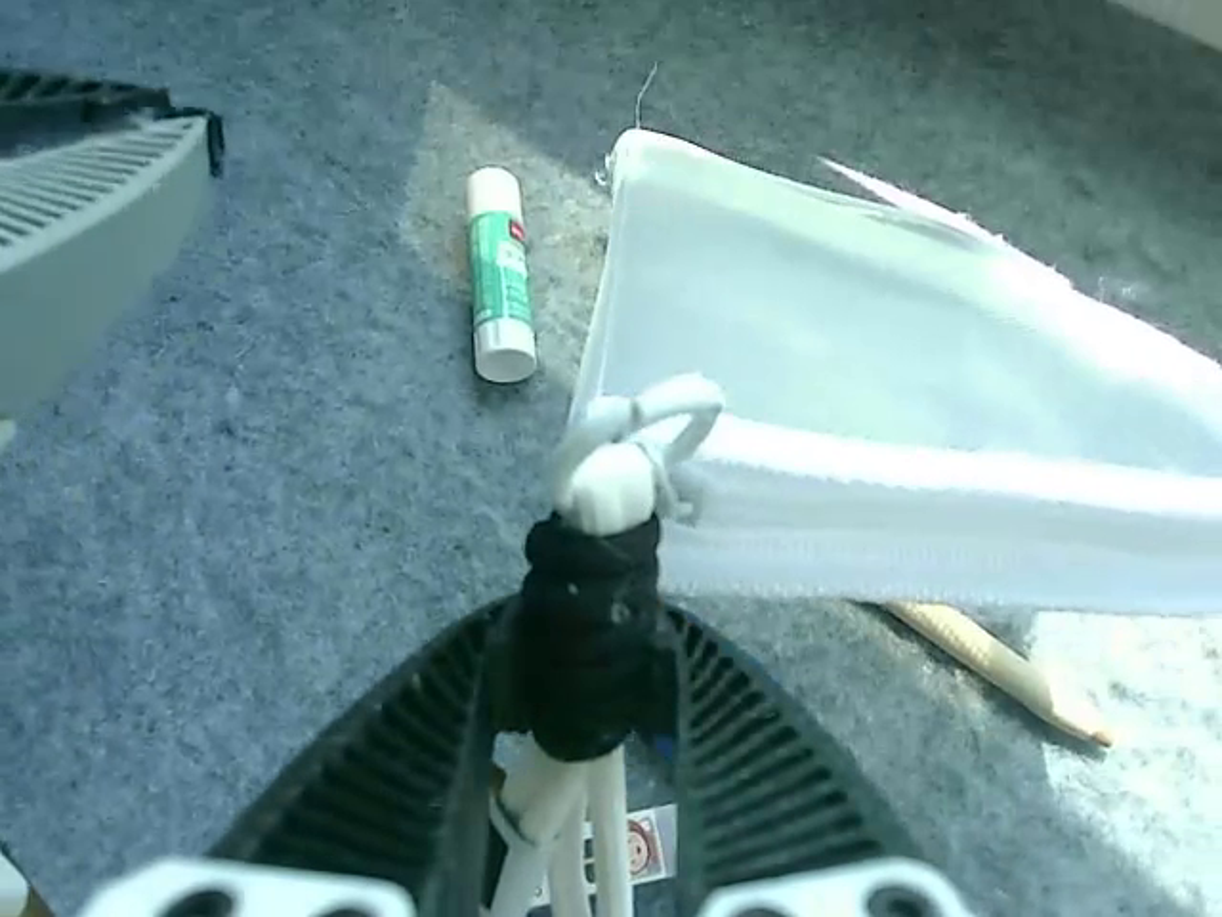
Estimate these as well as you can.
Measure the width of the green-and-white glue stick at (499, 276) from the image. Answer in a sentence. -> For the green-and-white glue stick at (499, 276), the width is 1.9 centimetres.
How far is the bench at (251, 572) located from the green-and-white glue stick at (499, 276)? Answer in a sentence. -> The estimated distance from the green-and-white glue stick at (499, 276) to the bench at (251, 572) is 12.2 centimetres.
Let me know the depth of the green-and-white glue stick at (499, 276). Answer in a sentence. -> Looking through the camera, the green-and-white glue stick at (499, 276) is about 28.8 centimetres away.
